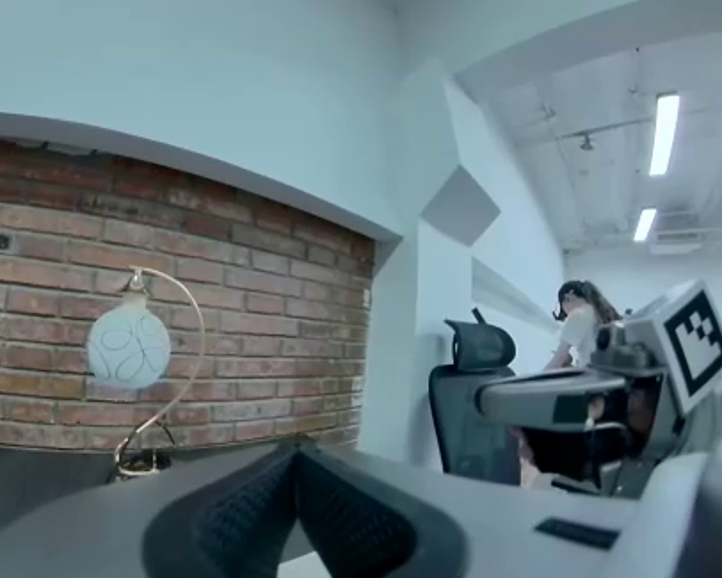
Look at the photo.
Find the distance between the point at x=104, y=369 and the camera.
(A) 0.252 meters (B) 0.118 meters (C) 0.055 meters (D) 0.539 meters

A

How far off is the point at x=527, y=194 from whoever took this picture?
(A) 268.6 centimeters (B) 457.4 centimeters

A

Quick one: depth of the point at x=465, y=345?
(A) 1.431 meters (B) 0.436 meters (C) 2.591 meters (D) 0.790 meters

D

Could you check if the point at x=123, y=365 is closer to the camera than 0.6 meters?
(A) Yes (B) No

A

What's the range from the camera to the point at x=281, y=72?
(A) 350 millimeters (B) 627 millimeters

B

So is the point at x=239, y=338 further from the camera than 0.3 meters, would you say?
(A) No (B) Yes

B

